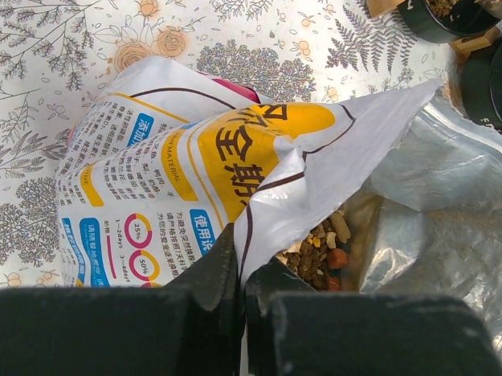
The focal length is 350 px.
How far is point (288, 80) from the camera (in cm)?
37.9
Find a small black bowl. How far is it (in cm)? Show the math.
Location: (473, 22)
Opposite edges: (401, 14), (497, 23)
Size in pixels = sqrt((497 - 401)^2 + (23 - 14)^2) = 96 px
Physical size ≈ 10.3 cm
Depth = focal length * physical size / size in pixels = 350 * 10.3 / 96 = 37.6 cm
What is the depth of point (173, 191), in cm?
17.5
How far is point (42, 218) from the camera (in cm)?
33.7
